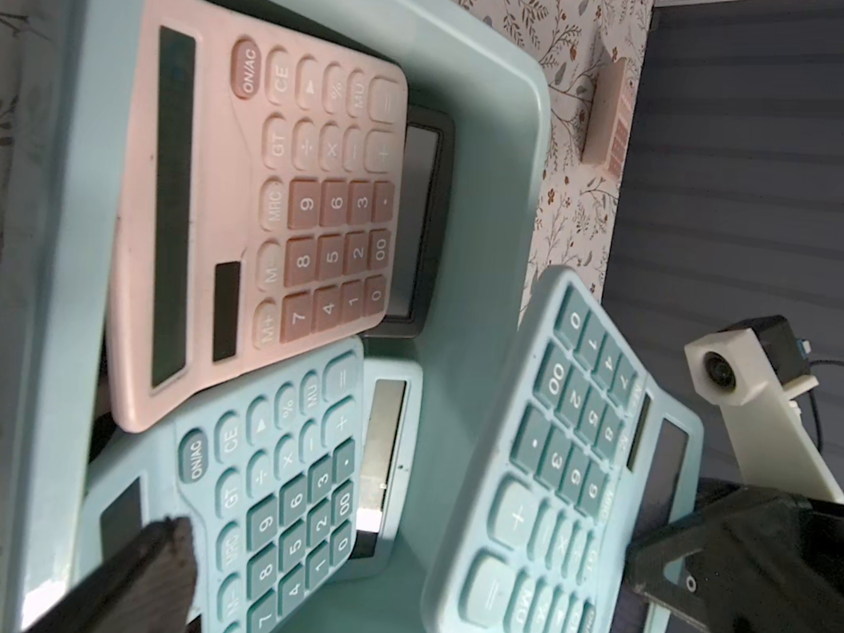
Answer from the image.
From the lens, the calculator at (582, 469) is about 7.6 inches away.
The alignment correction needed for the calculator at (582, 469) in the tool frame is 2.0 inches right and 2.7 inches down.
